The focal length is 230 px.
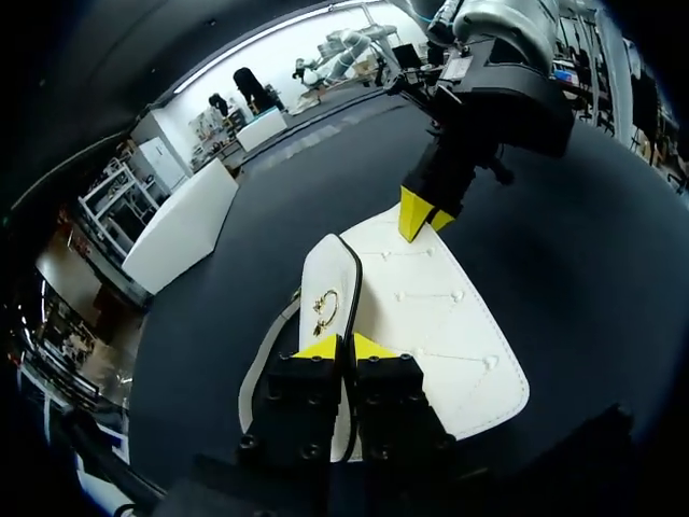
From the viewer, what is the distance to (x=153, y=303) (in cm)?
49.1

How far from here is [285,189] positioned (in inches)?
21.24

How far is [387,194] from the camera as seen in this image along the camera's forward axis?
0.35 metres

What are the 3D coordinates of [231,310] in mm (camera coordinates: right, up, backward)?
(-175, -84, -319)

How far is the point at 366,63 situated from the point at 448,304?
5408mm

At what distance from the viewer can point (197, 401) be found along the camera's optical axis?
8.80 inches

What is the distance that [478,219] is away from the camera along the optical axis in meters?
0.25

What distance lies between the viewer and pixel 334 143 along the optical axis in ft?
2.10

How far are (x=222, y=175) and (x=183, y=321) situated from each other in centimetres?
52.5

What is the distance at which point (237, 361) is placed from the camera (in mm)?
250

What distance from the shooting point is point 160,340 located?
1.160ft

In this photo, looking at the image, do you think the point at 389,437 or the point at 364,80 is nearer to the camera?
the point at 389,437

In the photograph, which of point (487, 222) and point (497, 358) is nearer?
point (497, 358)

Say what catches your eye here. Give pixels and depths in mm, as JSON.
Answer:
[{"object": "white bag", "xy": [431, 312], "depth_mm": 139}]

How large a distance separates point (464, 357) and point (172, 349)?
464 millimetres

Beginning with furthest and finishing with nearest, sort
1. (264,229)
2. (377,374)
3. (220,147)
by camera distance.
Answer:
(220,147) > (264,229) > (377,374)

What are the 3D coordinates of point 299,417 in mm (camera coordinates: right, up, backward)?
(-15, -54, -62)

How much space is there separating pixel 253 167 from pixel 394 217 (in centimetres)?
89.0
